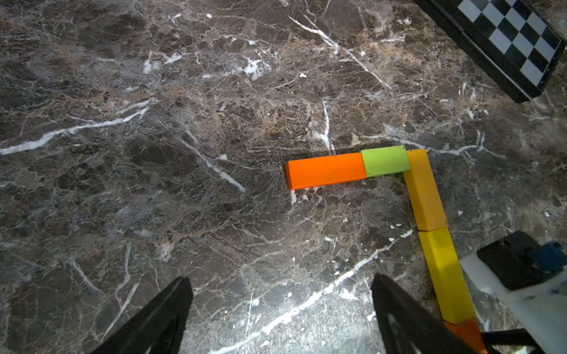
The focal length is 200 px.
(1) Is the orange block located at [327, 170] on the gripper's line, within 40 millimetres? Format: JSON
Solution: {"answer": false}
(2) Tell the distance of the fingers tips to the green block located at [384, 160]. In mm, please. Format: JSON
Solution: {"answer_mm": 196}
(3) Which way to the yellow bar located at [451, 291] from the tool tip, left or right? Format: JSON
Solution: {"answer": "right"}
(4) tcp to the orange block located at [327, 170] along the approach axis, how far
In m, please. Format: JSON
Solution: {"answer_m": 0.133}
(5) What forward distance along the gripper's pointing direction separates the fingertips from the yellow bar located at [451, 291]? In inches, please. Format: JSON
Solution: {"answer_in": 2.9}
